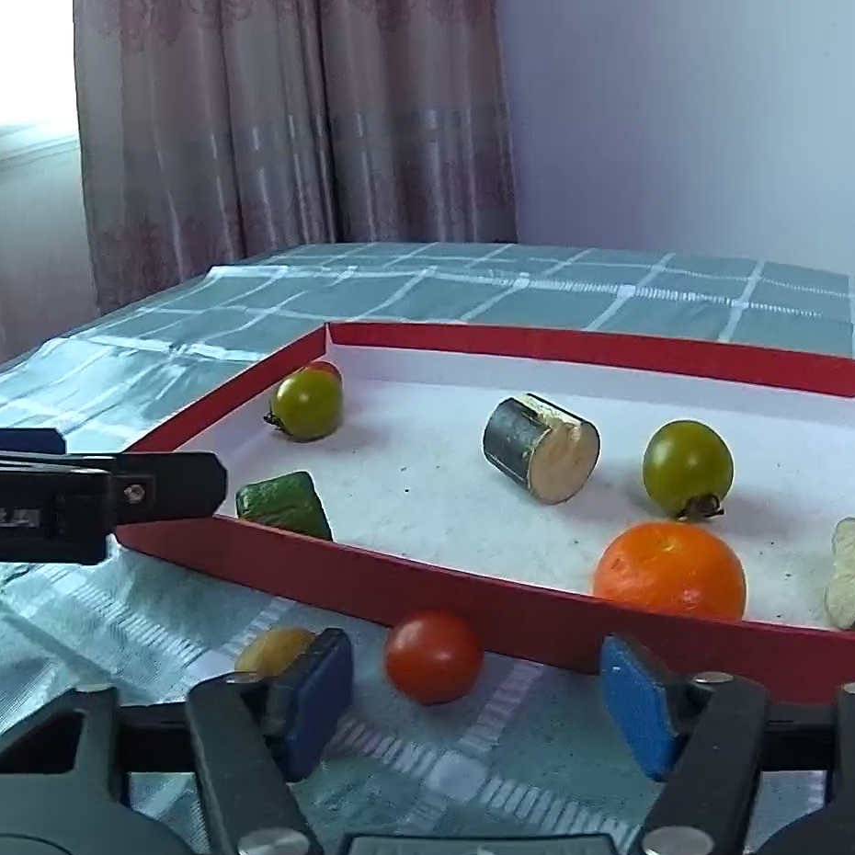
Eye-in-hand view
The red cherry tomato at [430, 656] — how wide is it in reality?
1in
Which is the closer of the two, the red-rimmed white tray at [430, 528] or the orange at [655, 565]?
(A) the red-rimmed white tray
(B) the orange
B
